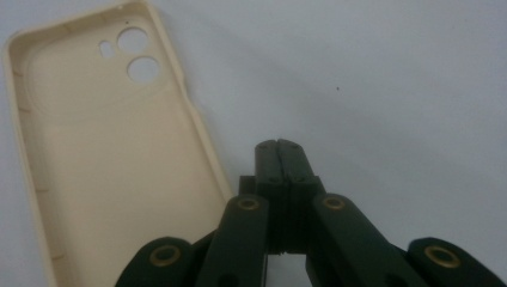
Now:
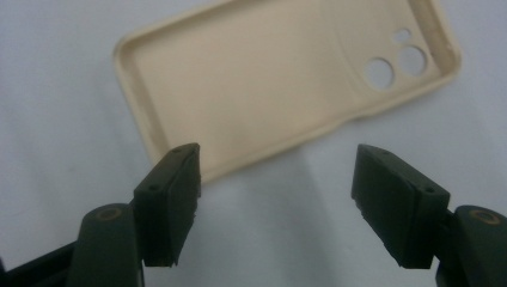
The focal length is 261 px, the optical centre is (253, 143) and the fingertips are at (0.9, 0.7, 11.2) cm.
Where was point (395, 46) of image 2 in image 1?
[116, 54]
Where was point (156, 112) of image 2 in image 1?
out of view
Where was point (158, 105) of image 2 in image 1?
out of view
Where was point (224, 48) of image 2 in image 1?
out of view
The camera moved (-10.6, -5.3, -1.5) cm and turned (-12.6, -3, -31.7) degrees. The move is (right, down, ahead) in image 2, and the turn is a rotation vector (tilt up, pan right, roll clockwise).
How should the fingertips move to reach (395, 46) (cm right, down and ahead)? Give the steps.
Same point in image 1: (116, 54)
Lens distortion: small
Corrected for the turn = (116, 54) rotated by (12.6, 3, 31.7) degrees = (206, -76)
Parallax in x = 206 - 395 = -189 px
Pixels from centre = 206 - 253 = -47 px
Depth = (focal length * move right - pixels from centre * move ahead) / parallax = (261 * (-10.6) - (-47) * (-1.5)) / (-189) = (-2766.6 - 70.5) / (-189) = -2837.1 / (-189) = 15.0 cm
Right of the camera ~ 8.3 cm
Down from the camera ~ -5.7 cm
Offset = (right, down, depth) - fingertips = (8.3, -5.7, 15.0) - (0.9, 0.7, 11.2) = (7.4, -6.4, 3.8) cm
If I closed now, would that point be between the fingertips? no
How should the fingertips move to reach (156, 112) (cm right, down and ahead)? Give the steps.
Same point in image 1: out of view, so can't triangulate
Estimated depth ~ 13.5 cm
Right of the camera = (x - centre x) * depth / focal length = (156 - 253) * 13.5 / 261 = -5.0 cm
Down from the camera = (y - centre y) * depth / focal length = (112 - 143) * 13.5 / 261 = -1.6 cm
Offset = (right, down, depth) - fingertips = (-5.0, -1.6, 13.5) - (0.9, 0.7, 11.2) = (-5.9, -2.3, 2.3) cm
If I closed now, would that point be between the fingertips? no
